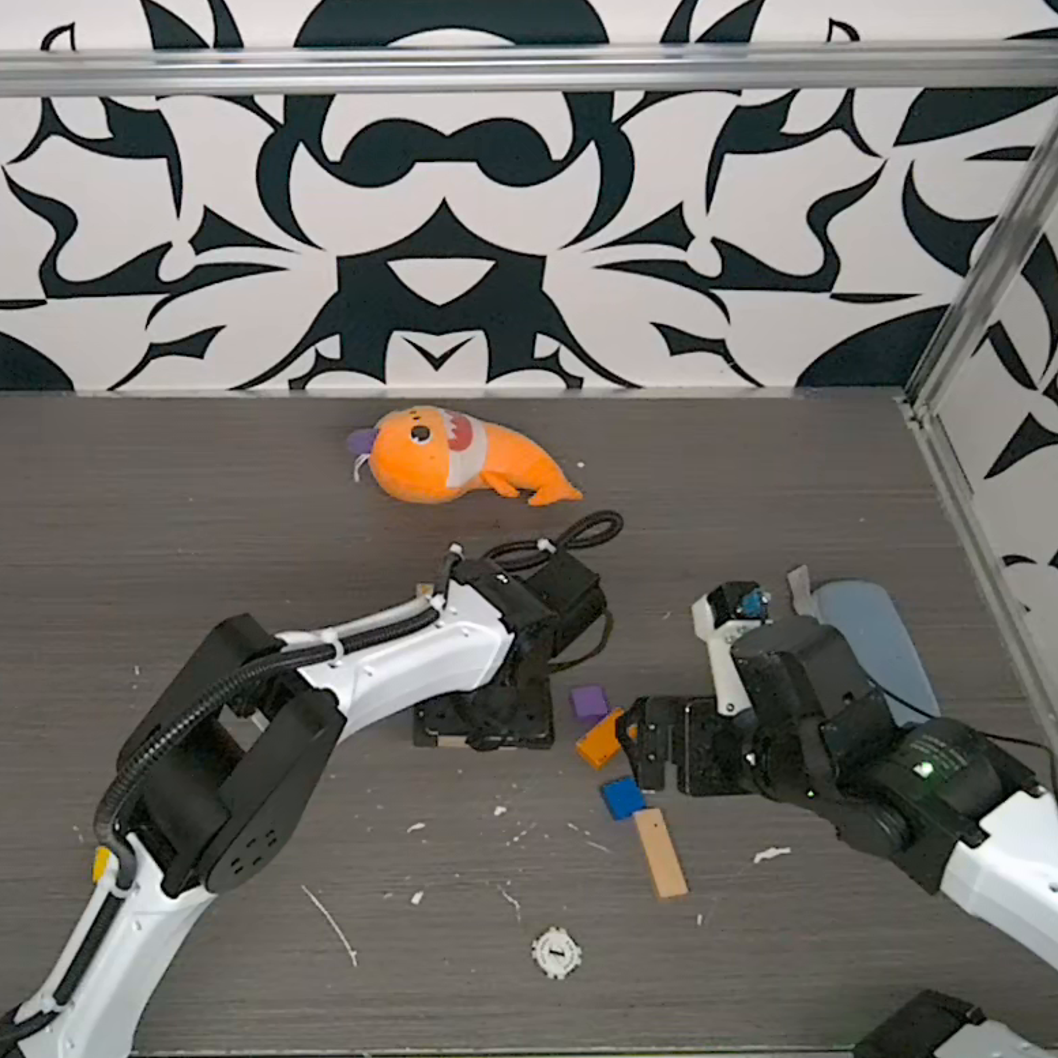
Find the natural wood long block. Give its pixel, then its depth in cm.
(661, 848), 88.3 cm
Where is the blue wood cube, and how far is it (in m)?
(624, 799), 0.903 m
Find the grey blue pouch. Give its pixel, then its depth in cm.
(866, 618), 101.4 cm
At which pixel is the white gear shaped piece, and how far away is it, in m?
(556, 951), 0.833 m
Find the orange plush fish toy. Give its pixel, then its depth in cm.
(413, 455), 106.6 cm
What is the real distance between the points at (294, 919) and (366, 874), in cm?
6.9
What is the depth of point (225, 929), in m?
0.852
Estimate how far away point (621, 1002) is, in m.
0.812
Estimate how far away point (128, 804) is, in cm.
57.6
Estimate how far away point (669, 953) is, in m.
0.834
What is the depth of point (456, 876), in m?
0.874
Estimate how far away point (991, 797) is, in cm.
53.5
